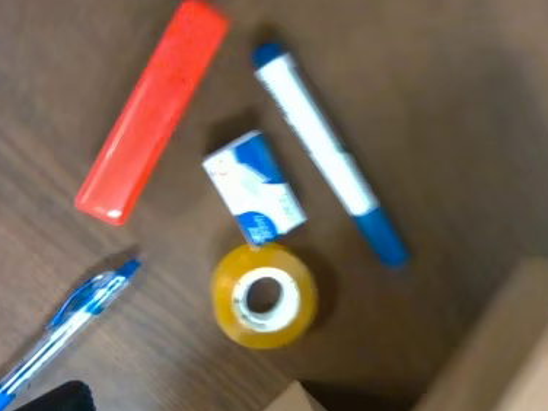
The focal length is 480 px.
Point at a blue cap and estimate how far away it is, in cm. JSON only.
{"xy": [373, 223], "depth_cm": 26.9}
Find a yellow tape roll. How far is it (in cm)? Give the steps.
Pixel: (267, 330)
Endpoints: (213, 295), (316, 295)
Size in pixels = 316 − 213 = 103 px
Real size ≈ 5.5 cm
Depth = focal length × real size ÷ size in pixels = 480 × 5.5 ÷ 103 = 25.6 cm
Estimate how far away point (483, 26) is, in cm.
28.0
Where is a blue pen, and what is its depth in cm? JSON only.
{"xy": [277, 70], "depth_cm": 23.2}
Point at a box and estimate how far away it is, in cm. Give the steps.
Pixel: (241, 168)
Endpoints: (229, 145), (281, 235)
Size in pixels = √((281 − 229)² + (235 − 145)²) = 104 px
Real size ≈ 5.2 cm
Depth = focal length × real size ÷ size in pixels = 480 × 5.2 ÷ 104 = 24.0 cm
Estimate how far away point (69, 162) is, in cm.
22.6
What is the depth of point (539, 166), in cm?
31.4
